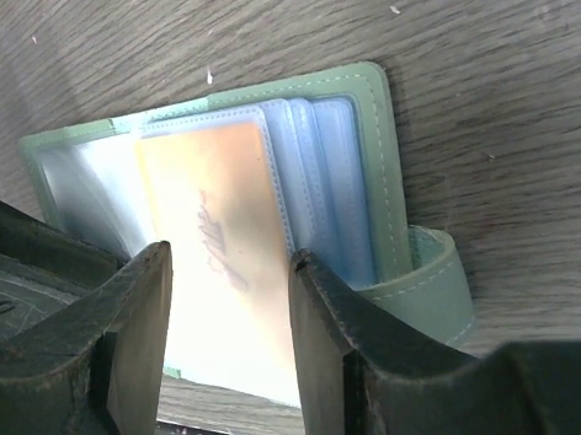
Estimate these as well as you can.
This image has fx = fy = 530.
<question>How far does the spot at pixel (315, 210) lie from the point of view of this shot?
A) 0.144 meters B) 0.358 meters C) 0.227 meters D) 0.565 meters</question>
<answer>A</answer>
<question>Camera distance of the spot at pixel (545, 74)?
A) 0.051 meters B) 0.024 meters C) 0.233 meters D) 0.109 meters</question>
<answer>D</answer>
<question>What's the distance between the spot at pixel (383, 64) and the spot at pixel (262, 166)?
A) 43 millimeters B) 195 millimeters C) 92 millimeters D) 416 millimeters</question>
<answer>A</answer>
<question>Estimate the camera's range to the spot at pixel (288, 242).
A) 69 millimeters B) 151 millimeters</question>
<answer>B</answer>
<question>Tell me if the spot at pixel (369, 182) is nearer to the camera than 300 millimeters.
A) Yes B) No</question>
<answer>A</answer>
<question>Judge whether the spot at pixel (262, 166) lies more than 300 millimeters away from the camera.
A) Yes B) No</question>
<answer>B</answer>
